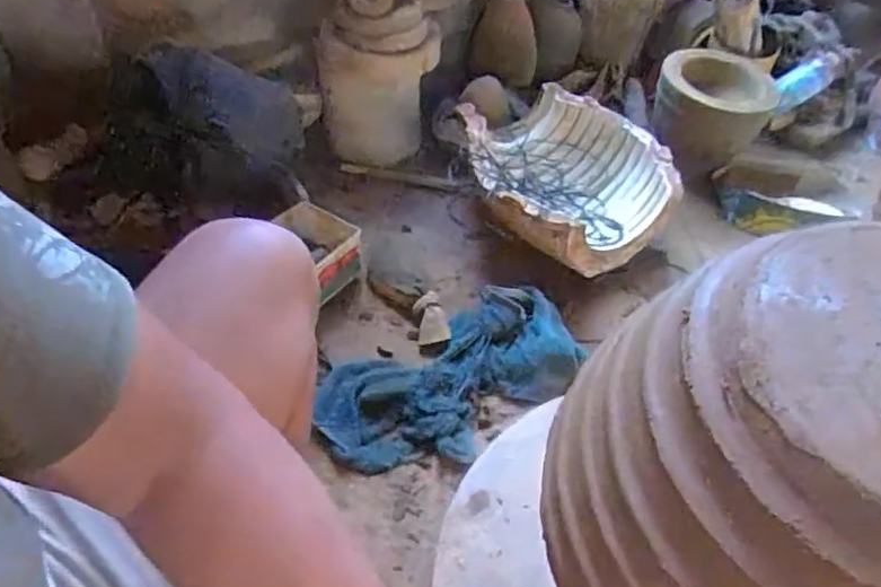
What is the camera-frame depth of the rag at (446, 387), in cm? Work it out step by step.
Edge pixels: (327, 451), (566, 329)
Actual span parallel to the image plane ≈ 37.1 cm
Apparent span = √((566 − 327)² + (451 − 329)²) = 268 px
Focal length ≈ 680 px
Distance = focal length × actual span ÷ apparent span = 680 × 37.1 ÷ 268 = 94.1 cm
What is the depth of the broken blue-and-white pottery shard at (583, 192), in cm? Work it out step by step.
Edge pixels: (456, 105), (658, 232)
Actual span parallel to the image plane ≈ 40.6 cm
Apparent span = √((658 − 456)² + (232 − 105)²) = 239 px
Distance = focal length × actual span ÷ apparent span = 680 × 40.6 ÷ 239 = 115.5 cm
